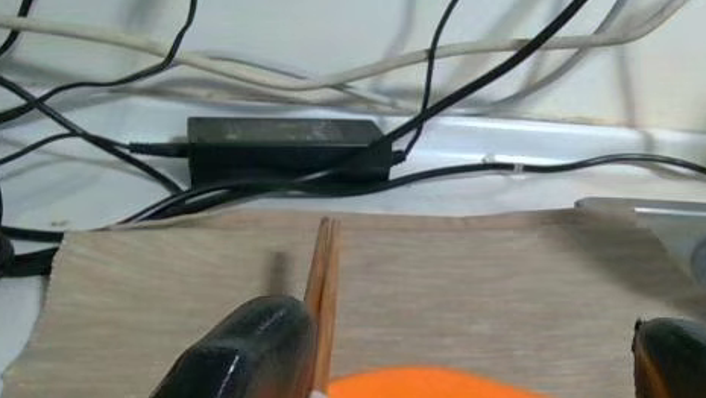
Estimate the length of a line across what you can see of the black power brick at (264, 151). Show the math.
True size ≈ 17.2 cm
Edge pixels: (135, 151), (395, 151)
Apparent size = 395 - 135 = 260 px
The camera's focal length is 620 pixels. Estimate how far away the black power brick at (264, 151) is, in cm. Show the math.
Distance = focal length · true size / apparent size = 620 · 17.2 / 260 = 41.0 cm
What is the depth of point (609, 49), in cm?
48.6
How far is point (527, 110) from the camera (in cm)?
50.0
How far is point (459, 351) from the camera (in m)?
0.278
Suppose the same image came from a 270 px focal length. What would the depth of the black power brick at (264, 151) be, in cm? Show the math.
Distance = focal length · true size / apparent size = 270 · 17.2 / 260 = 17.9 cm
